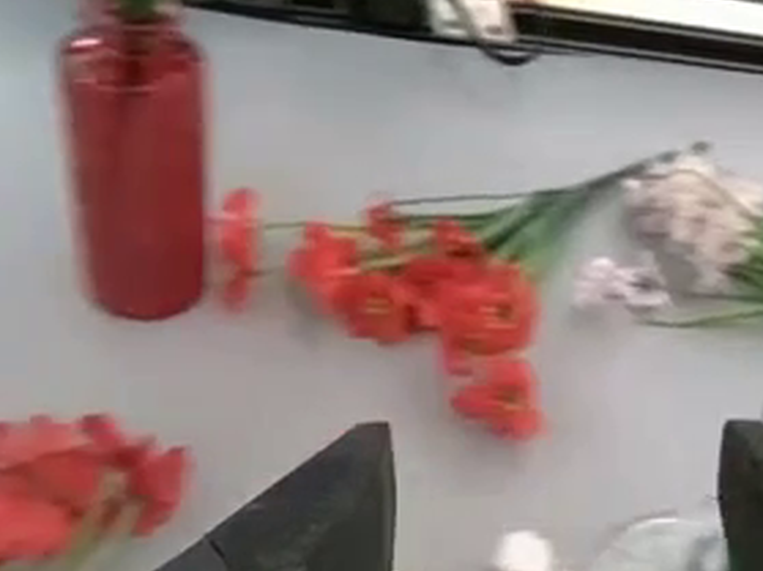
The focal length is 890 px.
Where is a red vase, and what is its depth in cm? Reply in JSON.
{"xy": [127, 61], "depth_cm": 31.2}
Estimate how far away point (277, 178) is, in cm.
46.5
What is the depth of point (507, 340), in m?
0.37
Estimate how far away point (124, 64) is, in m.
0.31
